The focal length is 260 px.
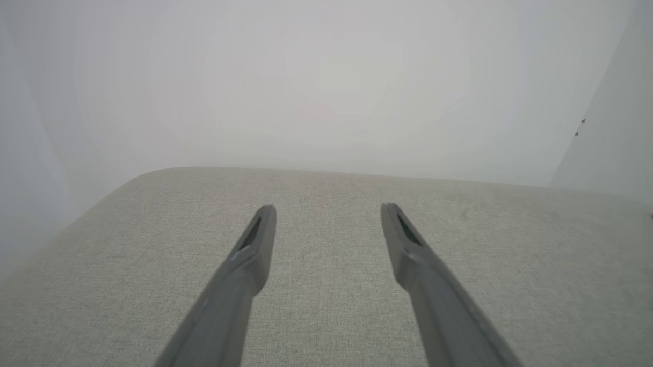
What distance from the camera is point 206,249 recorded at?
0.981ft

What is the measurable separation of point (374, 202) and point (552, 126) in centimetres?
61.4

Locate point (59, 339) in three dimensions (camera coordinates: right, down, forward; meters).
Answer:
(-0.217, 0.128, 0.207)

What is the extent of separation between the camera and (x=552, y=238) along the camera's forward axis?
0.346 m

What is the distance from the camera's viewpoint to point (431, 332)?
6.4 centimetres

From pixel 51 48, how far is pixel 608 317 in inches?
39.05

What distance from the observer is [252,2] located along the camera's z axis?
492 mm

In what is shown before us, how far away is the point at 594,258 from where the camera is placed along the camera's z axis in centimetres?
31.5

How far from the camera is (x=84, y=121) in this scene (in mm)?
596

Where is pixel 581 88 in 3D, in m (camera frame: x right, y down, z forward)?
(0.645, -0.239, 0.620)

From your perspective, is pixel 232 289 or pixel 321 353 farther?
pixel 321 353

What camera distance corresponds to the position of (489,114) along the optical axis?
63.6cm

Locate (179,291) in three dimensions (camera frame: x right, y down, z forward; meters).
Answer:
(-0.139, 0.101, 0.251)

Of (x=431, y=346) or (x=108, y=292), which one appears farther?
(x=108, y=292)

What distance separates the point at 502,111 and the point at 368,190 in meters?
0.459

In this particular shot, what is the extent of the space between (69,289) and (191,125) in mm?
437

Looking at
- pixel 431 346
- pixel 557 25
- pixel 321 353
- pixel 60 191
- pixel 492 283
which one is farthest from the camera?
pixel 60 191

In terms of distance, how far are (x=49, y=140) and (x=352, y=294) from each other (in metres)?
0.817

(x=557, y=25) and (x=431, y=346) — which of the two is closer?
(x=431, y=346)

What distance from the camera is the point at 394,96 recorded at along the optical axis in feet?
1.974

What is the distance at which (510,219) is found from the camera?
1.245ft

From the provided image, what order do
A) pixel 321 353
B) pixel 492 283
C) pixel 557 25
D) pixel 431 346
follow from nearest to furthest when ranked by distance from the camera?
pixel 431 346 < pixel 321 353 < pixel 492 283 < pixel 557 25

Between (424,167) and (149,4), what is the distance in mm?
708
